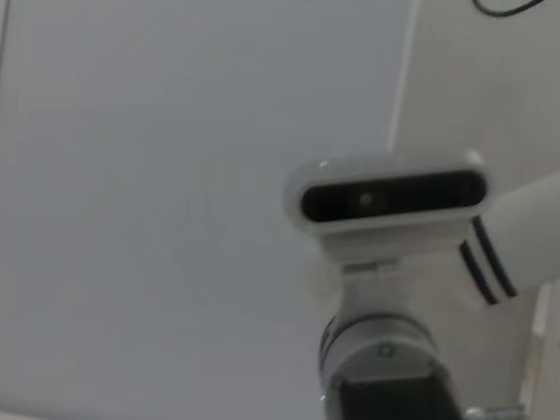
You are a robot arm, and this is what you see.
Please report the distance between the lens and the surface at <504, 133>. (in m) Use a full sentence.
From the viewpoint of this photo, the surface at <504, 133> is 1.786 metres away.
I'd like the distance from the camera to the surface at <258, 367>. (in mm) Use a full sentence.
The surface at <258, 367> has a depth from the camera of 902 millimetres.
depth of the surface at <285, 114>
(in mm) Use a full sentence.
The surface at <285, 114> lies at roughly 889 millimetres from the camera.
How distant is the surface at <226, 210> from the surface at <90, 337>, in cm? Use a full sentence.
The vector from the surface at <90, 337> to the surface at <226, 210> has a length of 18.9 centimetres.
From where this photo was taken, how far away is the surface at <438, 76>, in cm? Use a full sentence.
The camera is separated from the surface at <438, 76> by 180.4 centimetres.
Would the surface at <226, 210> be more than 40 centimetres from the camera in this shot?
yes
